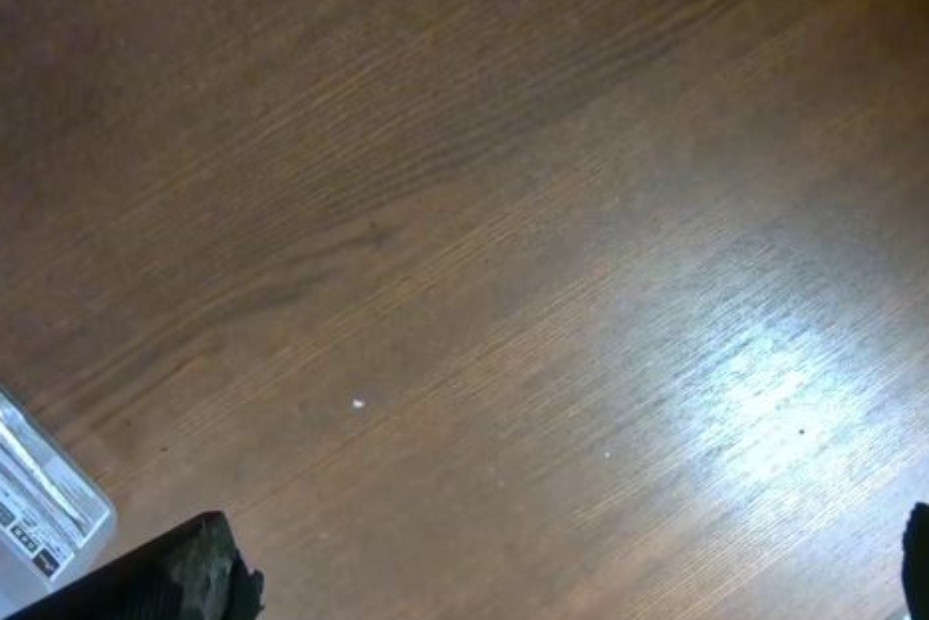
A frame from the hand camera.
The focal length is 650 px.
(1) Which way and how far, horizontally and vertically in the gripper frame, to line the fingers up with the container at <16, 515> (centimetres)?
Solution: 20.2 cm to the left; 9.9 cm down
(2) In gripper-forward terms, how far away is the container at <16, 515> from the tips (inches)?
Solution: Approx. 4.5 in
